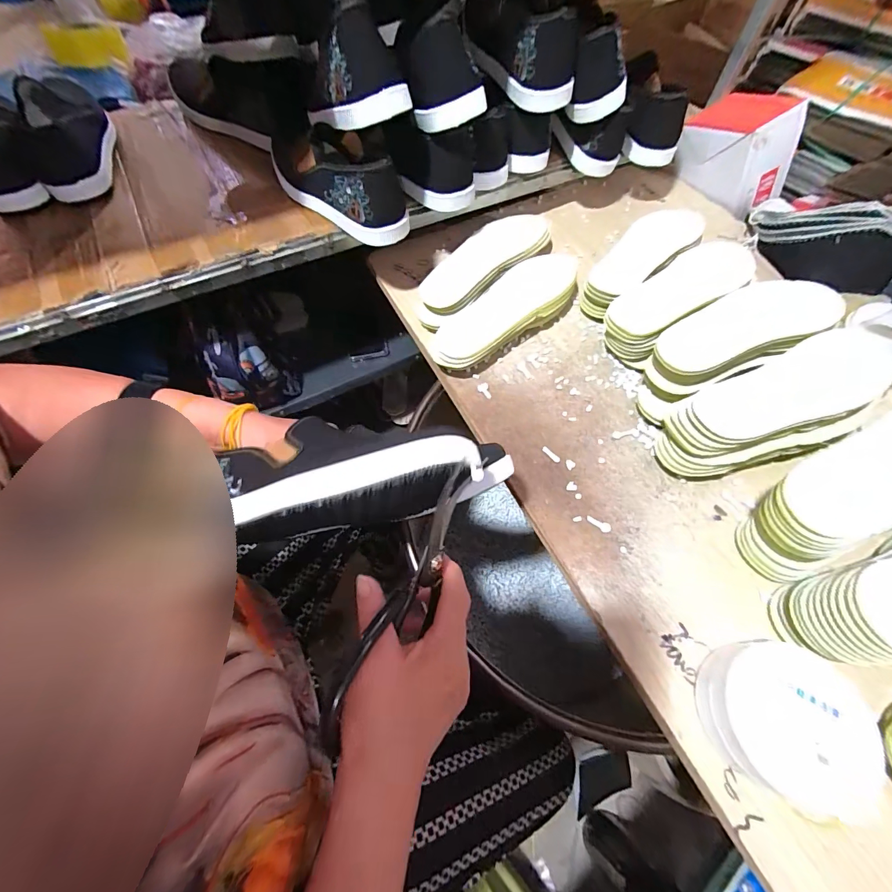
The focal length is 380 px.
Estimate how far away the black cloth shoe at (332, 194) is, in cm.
50.0
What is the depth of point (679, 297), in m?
0.487
